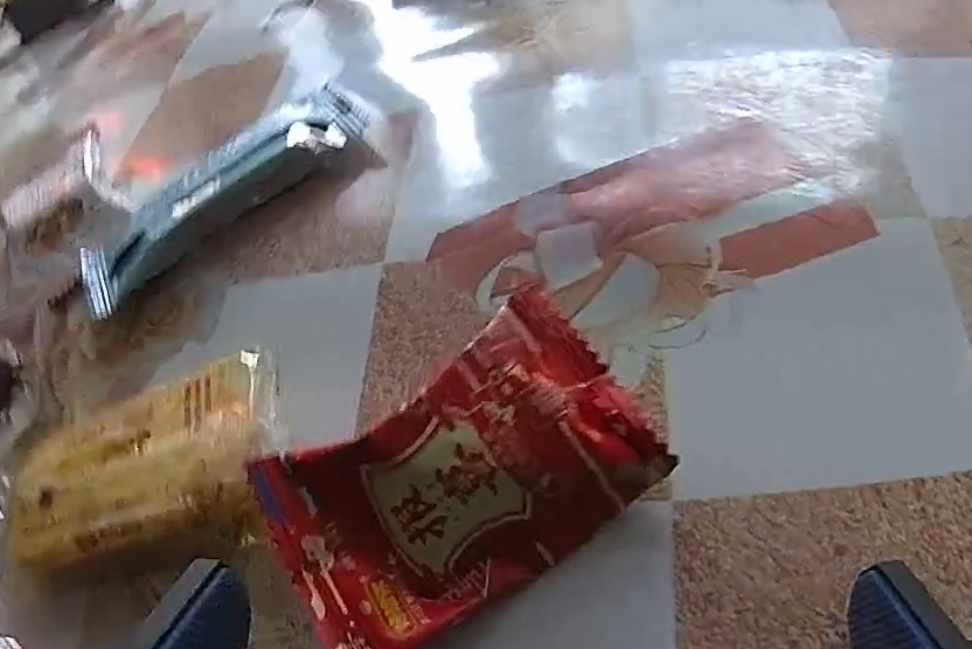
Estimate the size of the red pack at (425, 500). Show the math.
Physical size ≈ 7.0 cm
Edge pixels: (294, 586), (614, 378)
Size in the image = √((614 − 294)² + (586 − 378)²) = 382 px
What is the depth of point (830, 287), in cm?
14.5
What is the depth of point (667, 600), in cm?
11.7
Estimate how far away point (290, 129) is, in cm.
19.4
